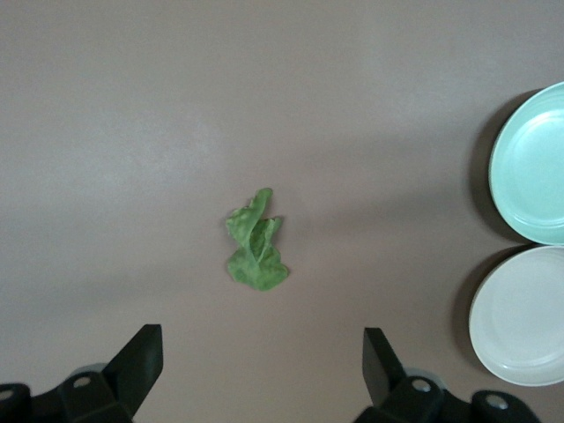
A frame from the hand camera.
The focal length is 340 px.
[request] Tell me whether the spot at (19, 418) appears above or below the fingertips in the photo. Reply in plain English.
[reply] In the photo, the spot at (19, 418) is below the fingertips.
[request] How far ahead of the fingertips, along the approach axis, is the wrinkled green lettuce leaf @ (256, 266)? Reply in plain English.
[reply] The approach-axis offset between the TCP and the wrinkled green lettuce leaf @ (256, 266) is 23.6cm.
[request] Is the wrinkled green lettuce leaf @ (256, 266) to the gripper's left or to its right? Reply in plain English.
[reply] To center on the wrinkled green lettuce leaf @ (256, 266), the arm must translate left.
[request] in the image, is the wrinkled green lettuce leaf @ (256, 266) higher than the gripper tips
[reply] Yes.
